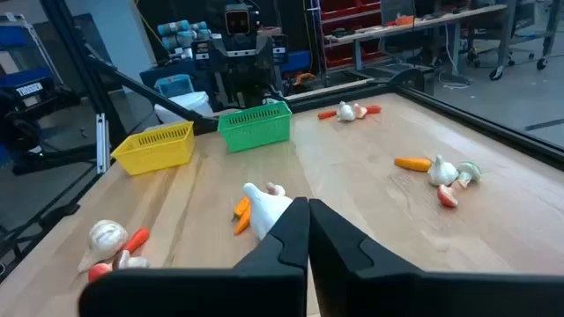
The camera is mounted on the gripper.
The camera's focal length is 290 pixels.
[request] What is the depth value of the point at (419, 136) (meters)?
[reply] 0.506
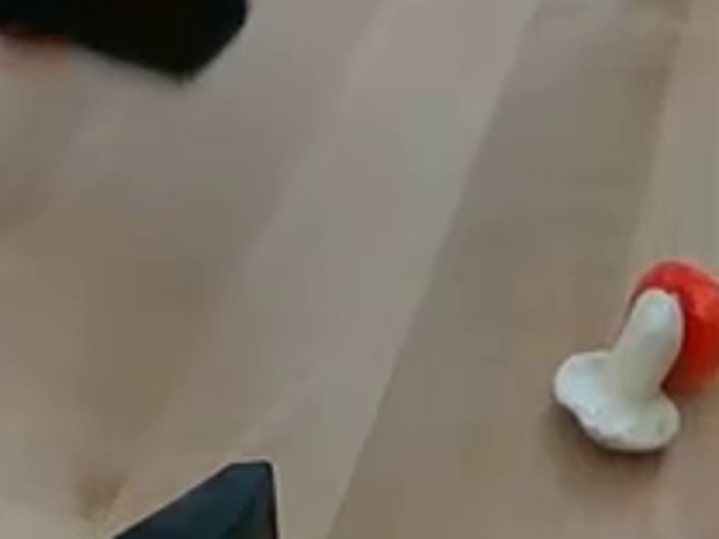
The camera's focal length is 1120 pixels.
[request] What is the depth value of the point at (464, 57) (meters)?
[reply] 0.351
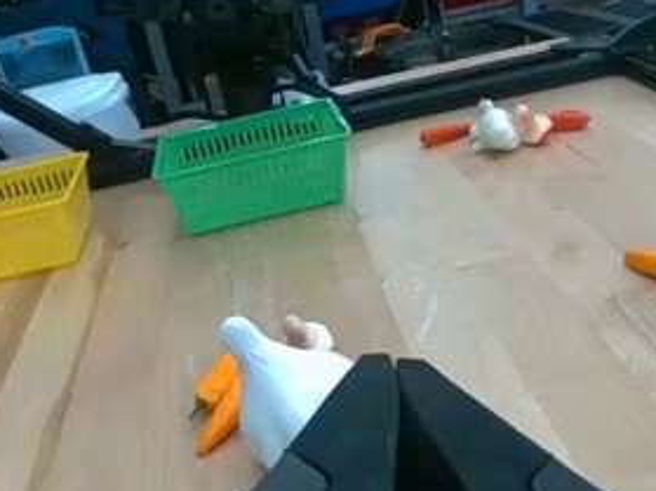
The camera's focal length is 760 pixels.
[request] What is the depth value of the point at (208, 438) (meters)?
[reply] 0.361
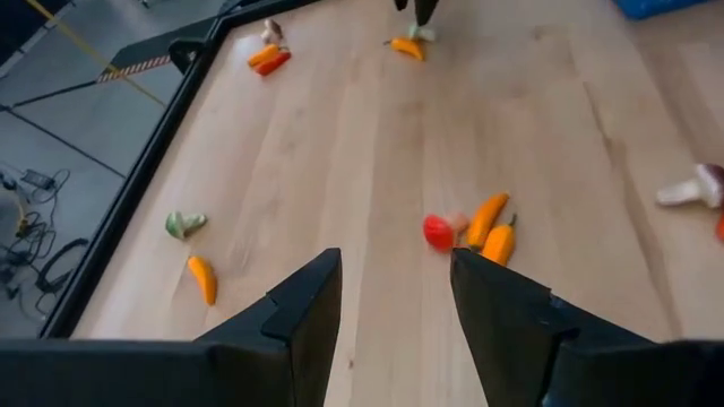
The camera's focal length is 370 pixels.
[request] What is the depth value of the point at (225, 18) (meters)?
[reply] 0.622
